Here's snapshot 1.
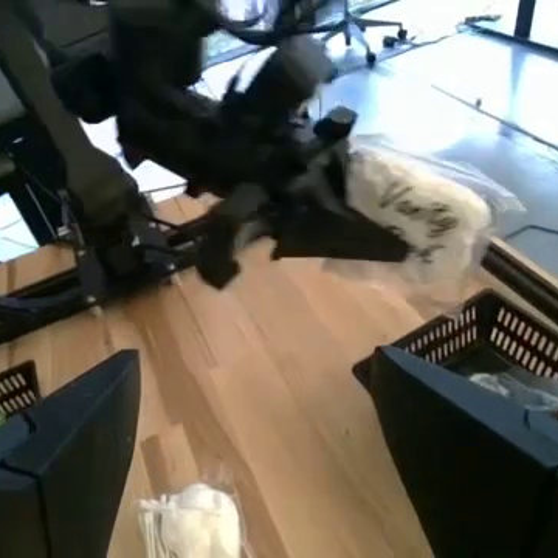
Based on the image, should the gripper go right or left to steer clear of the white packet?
left
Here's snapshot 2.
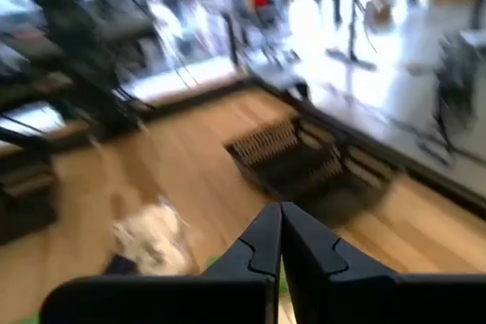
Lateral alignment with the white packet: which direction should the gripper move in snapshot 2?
left
